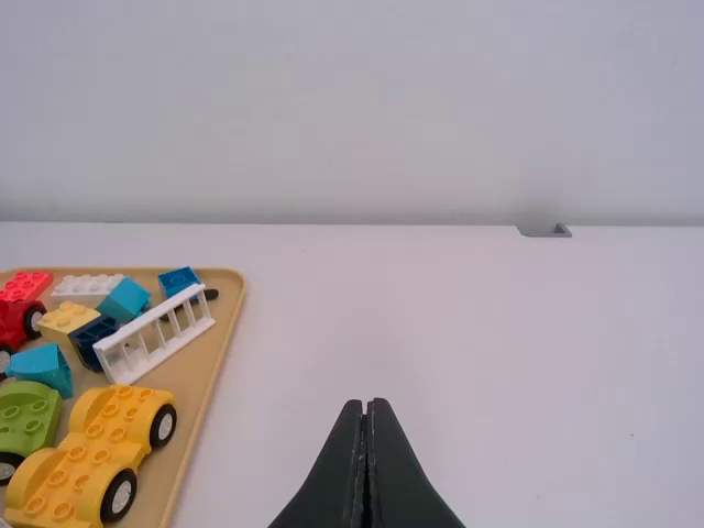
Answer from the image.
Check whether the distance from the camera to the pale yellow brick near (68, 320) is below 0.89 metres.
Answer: yep
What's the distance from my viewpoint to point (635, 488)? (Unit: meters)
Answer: 0.272
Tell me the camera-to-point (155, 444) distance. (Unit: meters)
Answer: 0.280
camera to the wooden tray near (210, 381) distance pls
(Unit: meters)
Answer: 0.328
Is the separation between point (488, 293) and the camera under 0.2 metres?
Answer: nope
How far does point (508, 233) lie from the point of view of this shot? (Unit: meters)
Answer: 0.549
